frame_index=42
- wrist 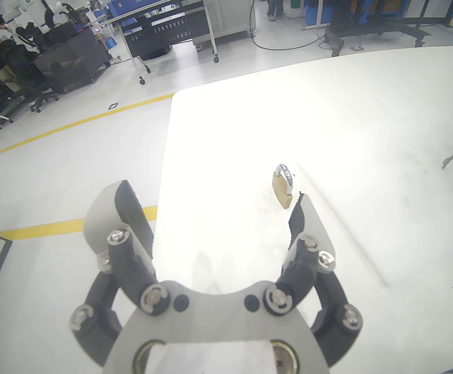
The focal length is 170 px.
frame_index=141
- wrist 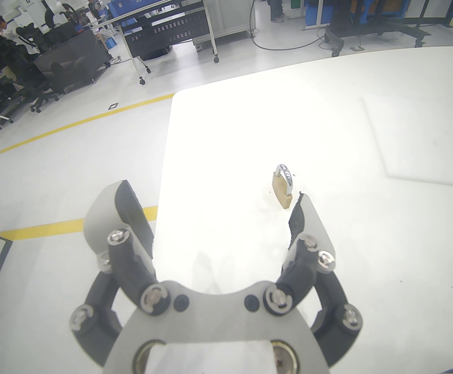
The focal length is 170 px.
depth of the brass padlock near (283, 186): 211 millimeters.
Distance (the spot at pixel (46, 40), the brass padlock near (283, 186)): 4348 millimeters.
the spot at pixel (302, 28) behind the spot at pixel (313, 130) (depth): 2058 millimeters.
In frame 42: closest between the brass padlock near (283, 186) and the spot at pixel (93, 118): The brass padlock near (283, 186).
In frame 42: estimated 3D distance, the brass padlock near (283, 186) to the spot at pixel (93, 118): 2579 millimeters.
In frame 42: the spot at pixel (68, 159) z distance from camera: 1622 millimeters.
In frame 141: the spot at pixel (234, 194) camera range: 265 millimeters.
